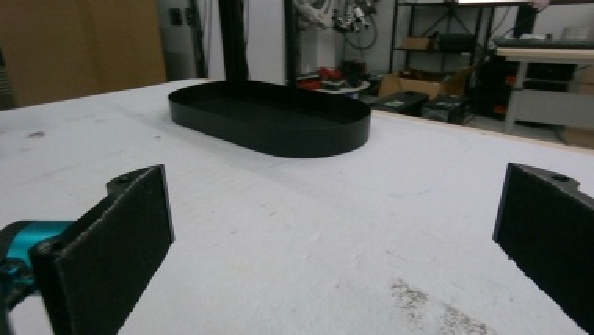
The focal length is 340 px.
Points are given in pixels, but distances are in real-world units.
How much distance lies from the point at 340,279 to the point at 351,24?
11.573ft

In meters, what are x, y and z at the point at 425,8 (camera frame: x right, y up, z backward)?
(1.219, 1.511, -3.205)

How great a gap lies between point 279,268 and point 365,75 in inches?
148.69

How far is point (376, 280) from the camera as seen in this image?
18.0 cm

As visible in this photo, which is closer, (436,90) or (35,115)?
(35,115)

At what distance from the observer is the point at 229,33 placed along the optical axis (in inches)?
54.93

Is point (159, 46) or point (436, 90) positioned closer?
point (159, 46)

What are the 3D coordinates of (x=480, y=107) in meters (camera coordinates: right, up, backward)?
(1.530, 0.504, -2.831)

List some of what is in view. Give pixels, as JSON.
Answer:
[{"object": "tray", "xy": [270, 118]}]

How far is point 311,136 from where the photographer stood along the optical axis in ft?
1.076

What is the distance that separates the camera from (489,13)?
2.782 meters

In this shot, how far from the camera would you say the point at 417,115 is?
1837 millimetres

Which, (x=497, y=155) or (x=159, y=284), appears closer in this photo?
(x=159, y=284)

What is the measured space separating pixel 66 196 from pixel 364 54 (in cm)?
381.0

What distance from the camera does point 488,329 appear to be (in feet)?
0.489

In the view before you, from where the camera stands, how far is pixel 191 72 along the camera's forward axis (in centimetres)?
236.5

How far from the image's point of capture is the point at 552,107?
5.177 feet

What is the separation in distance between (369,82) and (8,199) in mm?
3664
